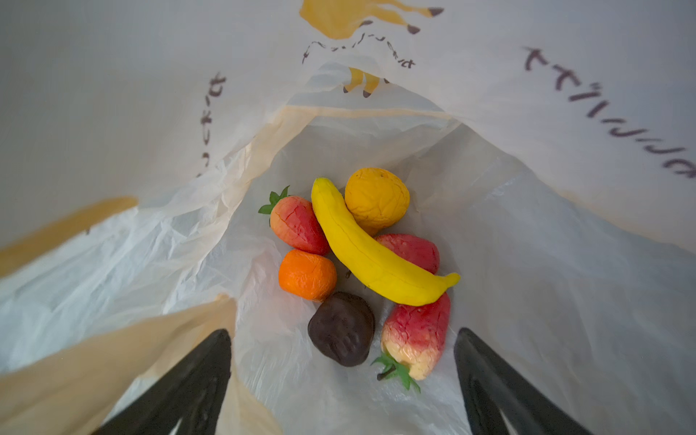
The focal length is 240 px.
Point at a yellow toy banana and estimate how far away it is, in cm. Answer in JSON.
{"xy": [404, 283], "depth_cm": 18.9}
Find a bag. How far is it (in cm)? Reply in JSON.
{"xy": [574, 293], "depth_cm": 20.9}
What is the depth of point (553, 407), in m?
0.06
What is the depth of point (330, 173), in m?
0.31
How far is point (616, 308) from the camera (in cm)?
19.9
